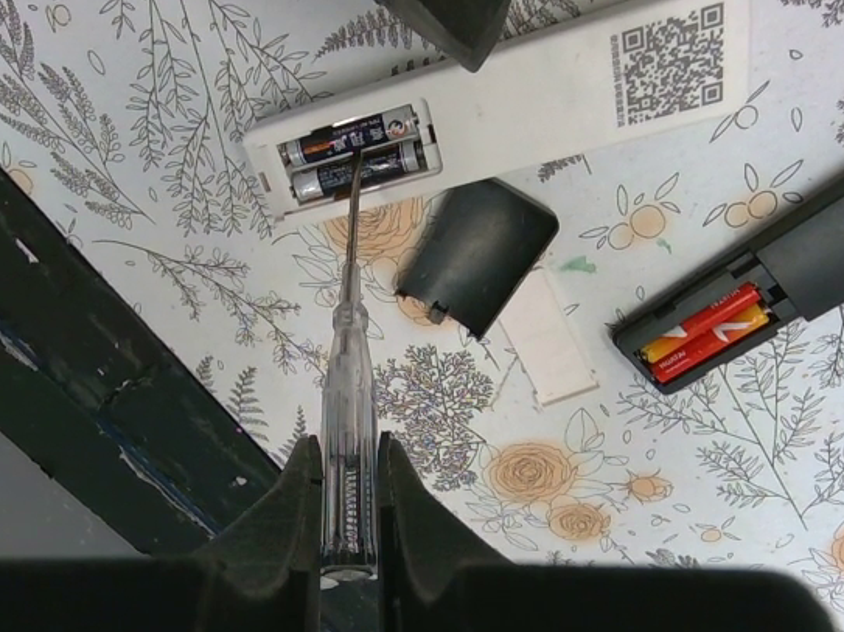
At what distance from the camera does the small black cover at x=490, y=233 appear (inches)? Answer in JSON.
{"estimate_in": 9}
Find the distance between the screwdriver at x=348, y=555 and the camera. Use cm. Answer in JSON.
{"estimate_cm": 10}
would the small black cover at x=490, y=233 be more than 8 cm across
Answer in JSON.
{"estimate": false}
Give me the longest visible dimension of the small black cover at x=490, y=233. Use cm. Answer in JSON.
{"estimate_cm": 6}
